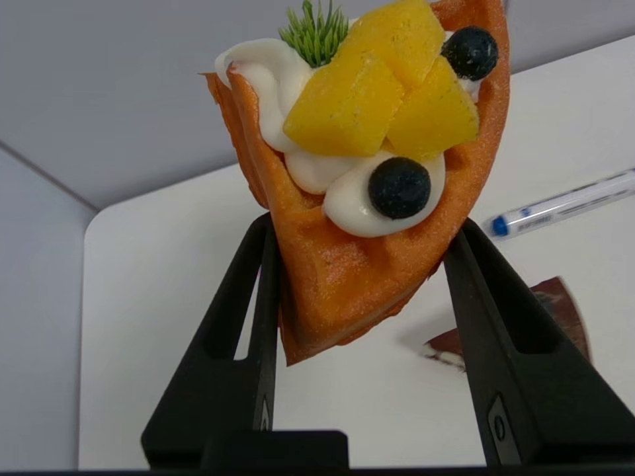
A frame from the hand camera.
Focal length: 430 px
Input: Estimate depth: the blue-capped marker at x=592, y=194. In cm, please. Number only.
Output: 30.3
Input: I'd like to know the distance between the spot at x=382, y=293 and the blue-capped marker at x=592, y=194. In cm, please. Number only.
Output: 27.1
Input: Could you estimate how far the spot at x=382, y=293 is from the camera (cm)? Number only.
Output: 10.9
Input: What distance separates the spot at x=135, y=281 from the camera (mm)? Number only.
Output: 376
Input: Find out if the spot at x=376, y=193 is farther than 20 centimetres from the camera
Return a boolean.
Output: false
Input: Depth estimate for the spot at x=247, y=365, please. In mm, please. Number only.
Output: 83
